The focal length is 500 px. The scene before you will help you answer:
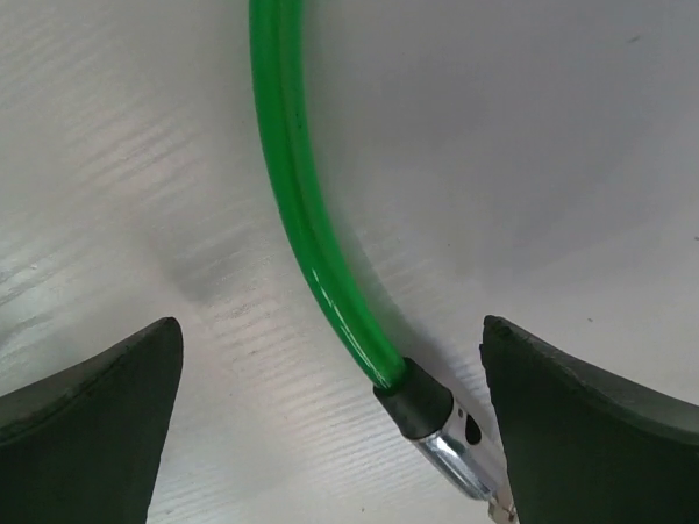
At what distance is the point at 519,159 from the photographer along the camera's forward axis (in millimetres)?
149

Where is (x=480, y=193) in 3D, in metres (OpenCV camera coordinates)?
(0.040, -0.021, 0.152)

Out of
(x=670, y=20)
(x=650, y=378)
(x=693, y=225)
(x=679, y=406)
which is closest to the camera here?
(x=679, y=406)

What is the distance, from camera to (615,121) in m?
0.145

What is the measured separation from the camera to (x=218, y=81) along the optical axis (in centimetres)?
13.6

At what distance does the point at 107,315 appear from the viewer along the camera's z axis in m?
0.164

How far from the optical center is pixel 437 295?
16.6 cm

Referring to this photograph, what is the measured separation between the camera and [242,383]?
0.582ft

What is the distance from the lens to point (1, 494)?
67 millimetres

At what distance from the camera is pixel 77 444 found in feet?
0.283

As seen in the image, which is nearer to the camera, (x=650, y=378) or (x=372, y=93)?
(x=372, y=93)

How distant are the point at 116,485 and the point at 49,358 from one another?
0.089 metres

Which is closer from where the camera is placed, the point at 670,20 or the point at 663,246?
the point at 670,20

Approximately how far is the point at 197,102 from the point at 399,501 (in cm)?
17.0

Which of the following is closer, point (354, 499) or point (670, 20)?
point (670, 20)

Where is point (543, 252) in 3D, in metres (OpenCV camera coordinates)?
(0.062, -0.003, 0.161)

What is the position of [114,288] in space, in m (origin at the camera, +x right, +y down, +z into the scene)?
(-0.077, 0.009, 0.160)

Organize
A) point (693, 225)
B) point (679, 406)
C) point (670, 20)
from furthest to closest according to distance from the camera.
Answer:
point (693, 225) → point (670, 20) → point (679, 406)

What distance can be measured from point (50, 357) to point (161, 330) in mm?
70

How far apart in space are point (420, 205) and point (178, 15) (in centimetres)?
8.4

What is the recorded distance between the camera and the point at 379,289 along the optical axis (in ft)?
0.538

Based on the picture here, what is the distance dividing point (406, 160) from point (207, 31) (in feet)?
0.211

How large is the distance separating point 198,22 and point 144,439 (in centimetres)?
10.6
